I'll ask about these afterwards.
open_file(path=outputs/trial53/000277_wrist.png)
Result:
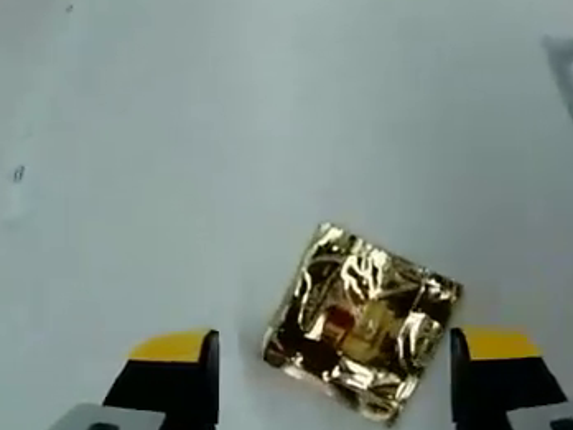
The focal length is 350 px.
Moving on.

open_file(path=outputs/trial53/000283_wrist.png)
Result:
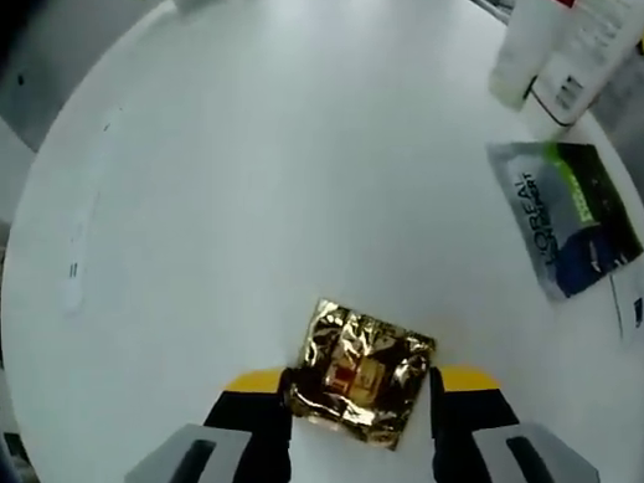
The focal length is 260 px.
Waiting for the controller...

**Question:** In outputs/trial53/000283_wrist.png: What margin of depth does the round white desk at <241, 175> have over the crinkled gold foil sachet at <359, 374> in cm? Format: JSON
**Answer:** {"answer_cm": 5.1}

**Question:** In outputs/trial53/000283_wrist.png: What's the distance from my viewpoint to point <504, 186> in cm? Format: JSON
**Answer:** {"answer_cm": 14.0}

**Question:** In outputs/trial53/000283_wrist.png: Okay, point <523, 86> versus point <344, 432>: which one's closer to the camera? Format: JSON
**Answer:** {"answer": "point <344, 432>"}

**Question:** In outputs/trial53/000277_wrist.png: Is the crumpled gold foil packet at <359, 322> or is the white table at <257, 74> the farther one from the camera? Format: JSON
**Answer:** {"answer": "white table"}

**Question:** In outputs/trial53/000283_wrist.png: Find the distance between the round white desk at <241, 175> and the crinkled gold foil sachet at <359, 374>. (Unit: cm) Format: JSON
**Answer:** {"answer_cm": 14.1}

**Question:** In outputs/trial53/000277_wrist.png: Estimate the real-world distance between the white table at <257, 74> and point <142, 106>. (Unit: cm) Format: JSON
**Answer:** {"answer_cm": 7.7}

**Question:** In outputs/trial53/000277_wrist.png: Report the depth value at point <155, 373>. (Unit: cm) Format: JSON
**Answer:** {"answer_cm": 8.2}

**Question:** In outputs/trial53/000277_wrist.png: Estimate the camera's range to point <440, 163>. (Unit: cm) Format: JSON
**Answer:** {"answer_cm": 13.6}

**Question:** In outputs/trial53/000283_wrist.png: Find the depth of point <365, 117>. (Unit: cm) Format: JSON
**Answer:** {"answer_cm": 17.3}

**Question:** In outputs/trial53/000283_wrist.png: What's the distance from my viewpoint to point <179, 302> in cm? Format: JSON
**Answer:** {"answer_cm": 14.3}

